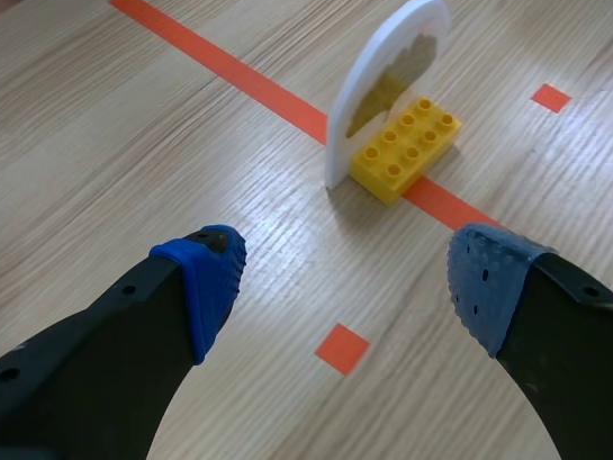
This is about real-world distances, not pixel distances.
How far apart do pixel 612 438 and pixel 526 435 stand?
5.62 inches

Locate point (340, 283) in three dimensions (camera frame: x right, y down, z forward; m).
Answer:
(0.018, 0.029, 0.240)

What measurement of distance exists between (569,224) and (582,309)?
0.638 ft

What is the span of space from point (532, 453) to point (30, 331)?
0.847ft

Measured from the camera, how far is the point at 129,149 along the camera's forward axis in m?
0.292

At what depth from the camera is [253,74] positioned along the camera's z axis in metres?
0.317

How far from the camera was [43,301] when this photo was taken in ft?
0.806

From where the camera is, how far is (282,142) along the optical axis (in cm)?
28.7

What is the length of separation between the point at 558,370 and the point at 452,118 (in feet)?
0.637

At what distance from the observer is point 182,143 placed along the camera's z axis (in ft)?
0.957

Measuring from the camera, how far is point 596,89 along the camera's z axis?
11.54 inches

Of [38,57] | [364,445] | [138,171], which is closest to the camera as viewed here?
[364,445]

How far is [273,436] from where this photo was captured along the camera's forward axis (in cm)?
20.7

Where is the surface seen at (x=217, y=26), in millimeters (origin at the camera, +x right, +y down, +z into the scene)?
(-70, -160, 345)

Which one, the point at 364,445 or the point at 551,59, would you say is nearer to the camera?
the point at 364,445

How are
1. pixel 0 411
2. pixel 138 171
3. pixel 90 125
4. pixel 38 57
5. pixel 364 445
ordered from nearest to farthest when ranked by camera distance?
pixel 0 411 < pixel 364 445 < pixel 138 171 < pixel 90 125 < pixel 38 57

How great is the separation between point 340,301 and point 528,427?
4.15 inches

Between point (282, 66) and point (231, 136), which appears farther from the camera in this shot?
point (282, 66)

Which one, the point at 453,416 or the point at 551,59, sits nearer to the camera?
the point at 453,416

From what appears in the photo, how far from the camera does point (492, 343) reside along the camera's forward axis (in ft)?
0.363

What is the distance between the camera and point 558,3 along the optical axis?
0.335m

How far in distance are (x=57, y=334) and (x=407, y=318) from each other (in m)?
0.182

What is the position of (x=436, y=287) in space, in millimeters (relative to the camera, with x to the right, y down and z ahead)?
(70, 31, 235)
